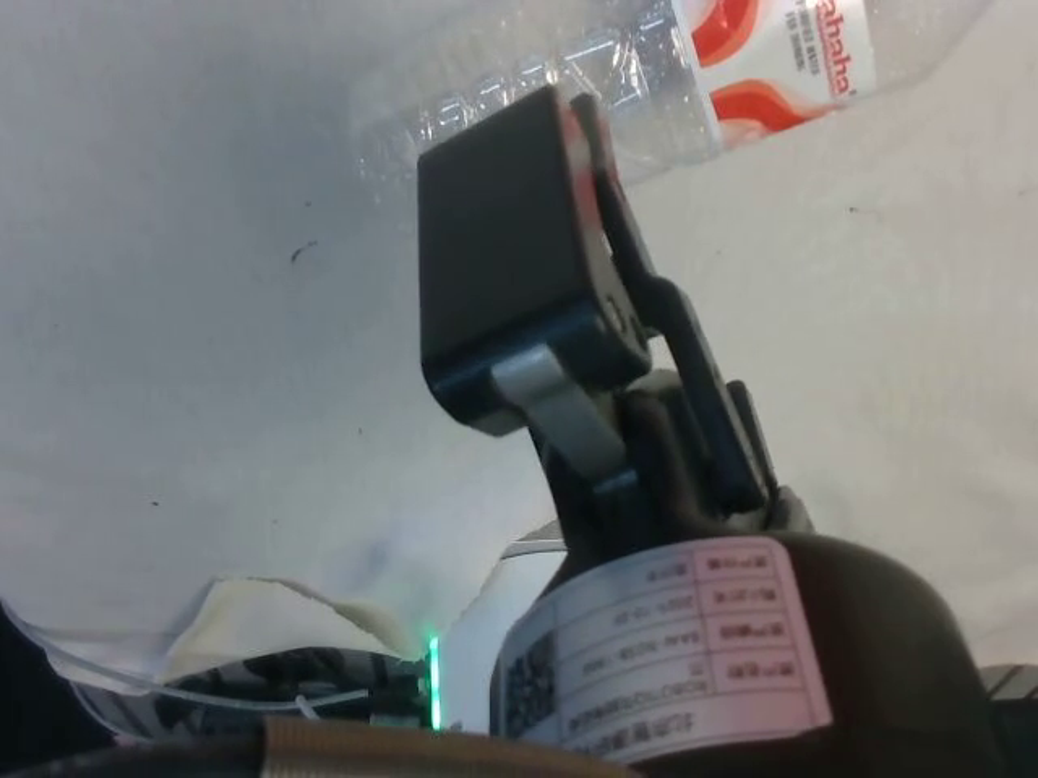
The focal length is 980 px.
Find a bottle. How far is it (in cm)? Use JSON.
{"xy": [693, 80], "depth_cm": 28.5}
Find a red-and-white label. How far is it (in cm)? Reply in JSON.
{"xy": [780, 64], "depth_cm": 28.0}
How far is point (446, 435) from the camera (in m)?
0.509
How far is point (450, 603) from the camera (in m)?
0.582
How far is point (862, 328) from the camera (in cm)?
46.3
